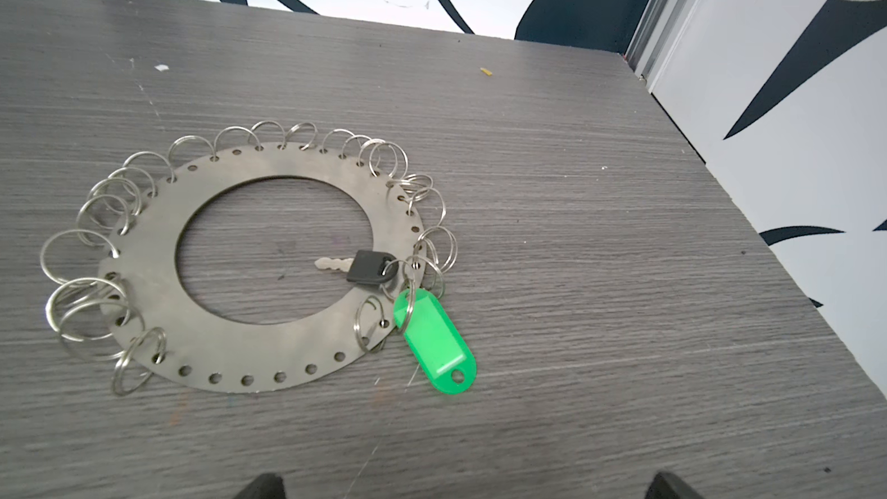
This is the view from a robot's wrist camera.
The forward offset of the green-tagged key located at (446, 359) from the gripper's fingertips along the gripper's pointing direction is 6 centimeters.
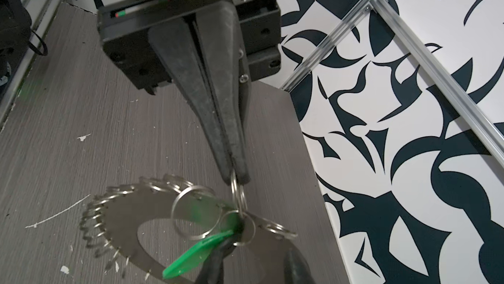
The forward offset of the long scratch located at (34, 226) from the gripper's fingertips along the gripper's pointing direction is 18 centimeters.
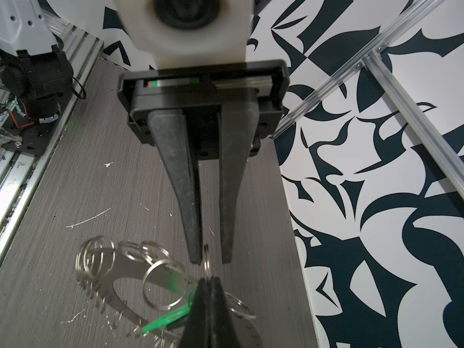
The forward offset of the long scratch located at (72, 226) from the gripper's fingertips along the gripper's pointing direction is 22 centimeters.
